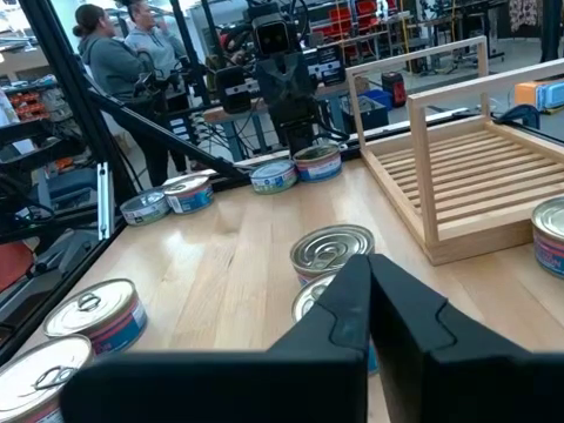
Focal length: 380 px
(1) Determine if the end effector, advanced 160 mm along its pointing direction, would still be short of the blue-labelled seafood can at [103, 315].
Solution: Yes
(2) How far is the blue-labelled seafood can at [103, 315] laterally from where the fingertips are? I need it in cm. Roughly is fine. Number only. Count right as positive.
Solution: -22
